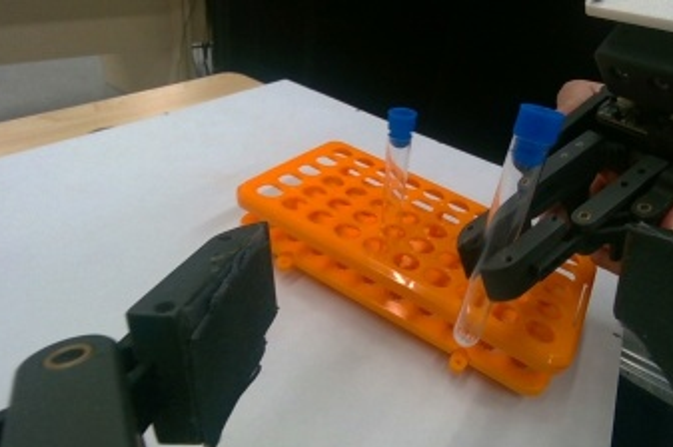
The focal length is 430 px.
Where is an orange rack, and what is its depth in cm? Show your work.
Pixel: (384, 262)
Edge pixels: (249, 179), (578, 343)
Apparent size = √((578 - 249)² + (343 - 179)²) = 368 px
Real size ≈ 24.0 cm
Depth = focal length × real size / apparent size = 430 × 24.0 / 368 = 28.0 cm
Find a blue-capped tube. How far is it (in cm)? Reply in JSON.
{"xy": [538, 124], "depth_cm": 14.8}
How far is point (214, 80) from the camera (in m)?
0.601
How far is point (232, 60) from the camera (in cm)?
135.0
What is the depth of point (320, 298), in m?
0.299
